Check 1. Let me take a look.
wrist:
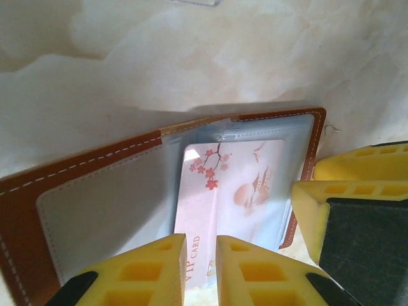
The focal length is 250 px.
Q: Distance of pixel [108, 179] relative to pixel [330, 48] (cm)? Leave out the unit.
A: 12.6
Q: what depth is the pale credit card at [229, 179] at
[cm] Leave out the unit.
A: 11.6
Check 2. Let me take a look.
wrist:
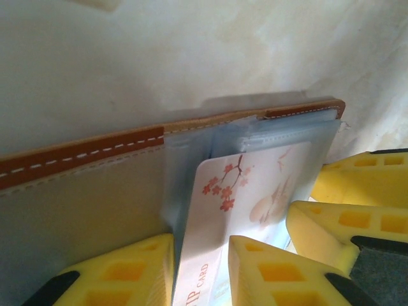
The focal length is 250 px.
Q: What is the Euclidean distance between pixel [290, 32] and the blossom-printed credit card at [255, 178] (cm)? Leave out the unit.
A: 5.1
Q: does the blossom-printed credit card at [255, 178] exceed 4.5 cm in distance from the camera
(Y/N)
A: Y
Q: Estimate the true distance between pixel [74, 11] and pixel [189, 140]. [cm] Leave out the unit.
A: 4.3
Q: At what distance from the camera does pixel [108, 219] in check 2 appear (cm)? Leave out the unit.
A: 7.5
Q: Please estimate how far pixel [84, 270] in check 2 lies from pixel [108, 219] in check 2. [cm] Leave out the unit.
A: 1.5
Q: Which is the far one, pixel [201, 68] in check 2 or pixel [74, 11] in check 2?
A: pixel [201, 68] in check 2
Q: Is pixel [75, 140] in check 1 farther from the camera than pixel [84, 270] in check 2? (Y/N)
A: Y
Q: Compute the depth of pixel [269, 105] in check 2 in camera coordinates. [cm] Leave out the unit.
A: 9.7
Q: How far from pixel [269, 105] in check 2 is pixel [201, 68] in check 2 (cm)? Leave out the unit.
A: 3.7
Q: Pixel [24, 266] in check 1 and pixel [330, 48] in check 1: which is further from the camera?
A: pixel [330, 48] in check 1
